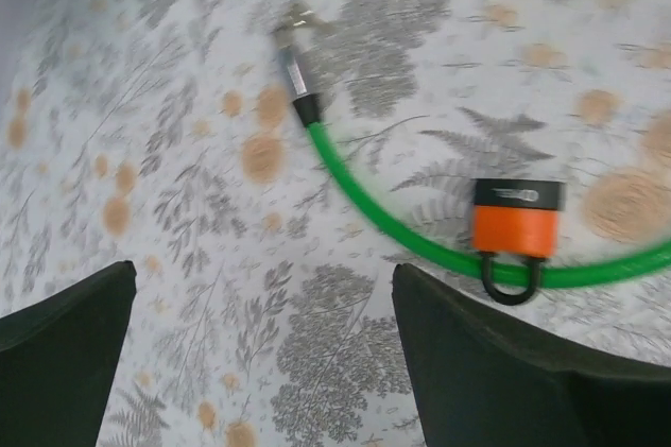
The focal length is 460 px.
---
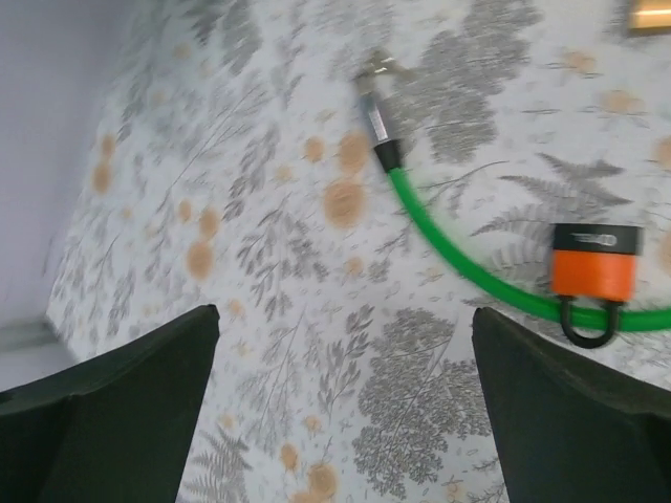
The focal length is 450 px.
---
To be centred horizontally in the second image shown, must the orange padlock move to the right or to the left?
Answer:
left
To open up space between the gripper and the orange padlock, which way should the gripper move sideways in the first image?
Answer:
left
